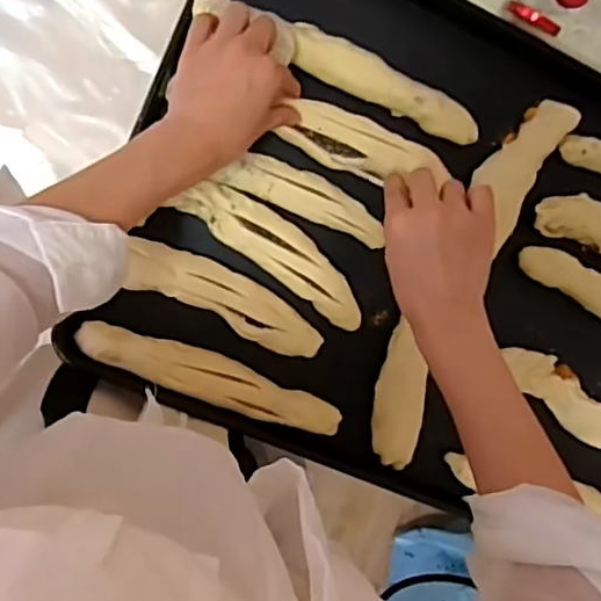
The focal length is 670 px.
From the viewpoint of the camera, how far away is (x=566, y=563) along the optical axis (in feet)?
1.22

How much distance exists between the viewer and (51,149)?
0.55 meters

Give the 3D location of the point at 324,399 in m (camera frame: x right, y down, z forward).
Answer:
(0.020, 0.089, 0.600)

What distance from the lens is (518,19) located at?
585 mm

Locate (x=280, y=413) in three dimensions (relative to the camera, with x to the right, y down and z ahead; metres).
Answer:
(-0.018, 0.098, 0.575)

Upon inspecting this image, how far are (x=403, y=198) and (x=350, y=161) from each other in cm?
10.4

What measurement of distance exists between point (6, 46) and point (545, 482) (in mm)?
504

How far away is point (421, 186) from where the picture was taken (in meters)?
0.49

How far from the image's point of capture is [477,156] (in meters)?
0.60

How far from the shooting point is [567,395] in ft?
2.06

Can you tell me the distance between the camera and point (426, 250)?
0.46 metres

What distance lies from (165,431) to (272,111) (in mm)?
271

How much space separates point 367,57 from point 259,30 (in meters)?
0.11

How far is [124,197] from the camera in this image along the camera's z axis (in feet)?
1.37

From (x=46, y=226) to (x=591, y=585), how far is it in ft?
1.15

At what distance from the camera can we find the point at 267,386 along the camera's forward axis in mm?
575

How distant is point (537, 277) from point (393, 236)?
8.27 inches

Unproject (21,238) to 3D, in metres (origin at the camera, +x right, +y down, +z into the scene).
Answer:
(-0.146, -0.032, 0.347)
